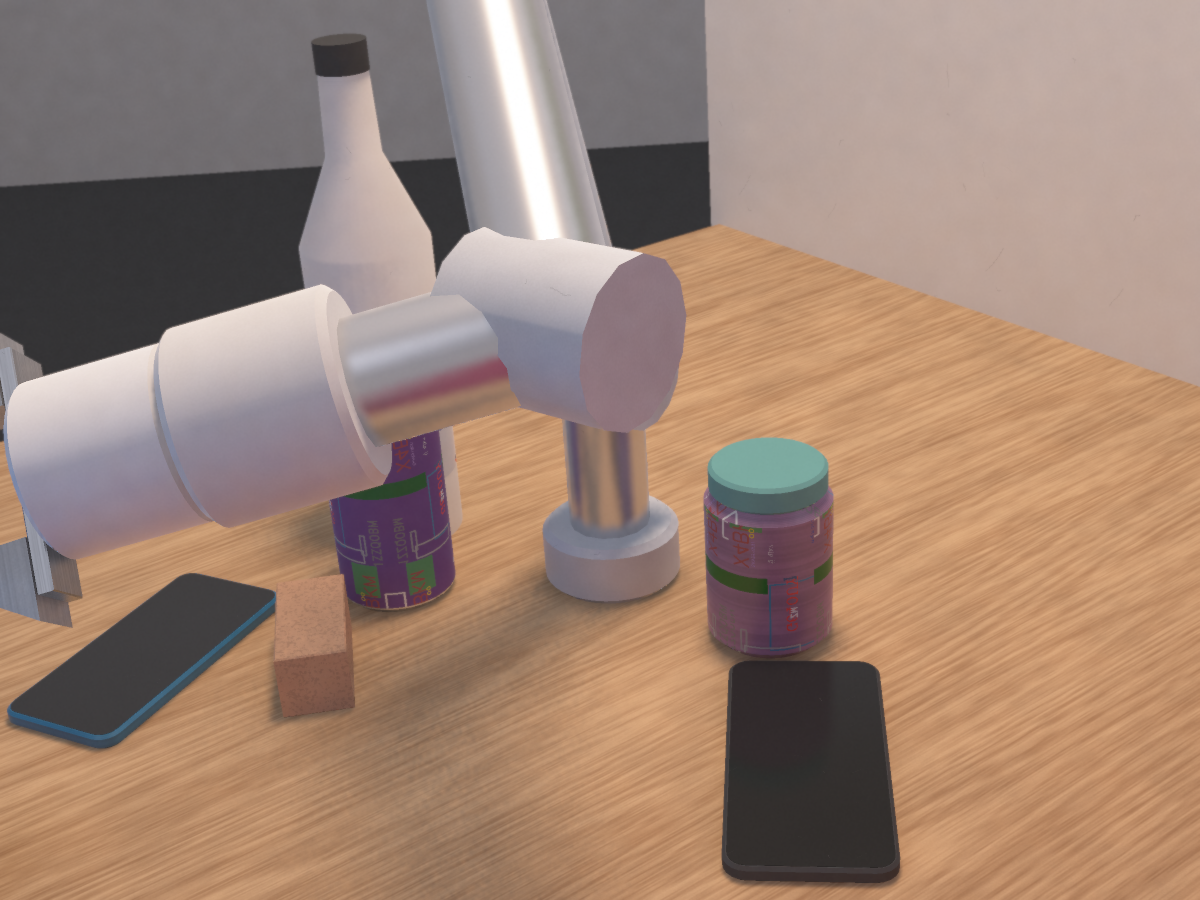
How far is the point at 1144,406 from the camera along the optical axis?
1071mm

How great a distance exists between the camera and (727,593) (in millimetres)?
813

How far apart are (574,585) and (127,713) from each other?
0.25m

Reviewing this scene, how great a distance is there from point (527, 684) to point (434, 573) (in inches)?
4.05

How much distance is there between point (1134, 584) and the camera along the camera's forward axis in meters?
0.87

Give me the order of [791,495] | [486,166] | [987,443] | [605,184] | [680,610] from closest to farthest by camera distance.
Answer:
[486,166] < [791,495] < [680,610] < [987,443] < [605,184]

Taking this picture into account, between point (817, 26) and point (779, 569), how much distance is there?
0.65 metres

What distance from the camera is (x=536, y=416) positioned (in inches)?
43.91

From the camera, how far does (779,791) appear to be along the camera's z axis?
0.72 meters

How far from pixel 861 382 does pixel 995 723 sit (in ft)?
1.35

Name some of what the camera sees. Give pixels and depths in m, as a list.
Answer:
- jar [769,547]: 0.790 m
- box [313,646]: 0.798 m

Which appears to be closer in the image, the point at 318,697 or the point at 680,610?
the point at 318,697

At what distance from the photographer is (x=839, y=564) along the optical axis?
2.980 ft

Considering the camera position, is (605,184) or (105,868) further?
(605,184)

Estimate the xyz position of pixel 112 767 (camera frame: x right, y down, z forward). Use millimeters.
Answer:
(-242, 157, 776)

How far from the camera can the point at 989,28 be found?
114.7 centimetres

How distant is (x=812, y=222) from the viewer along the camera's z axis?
1.37m

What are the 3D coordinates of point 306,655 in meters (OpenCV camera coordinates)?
(-0.148, 0.104, 0.791)
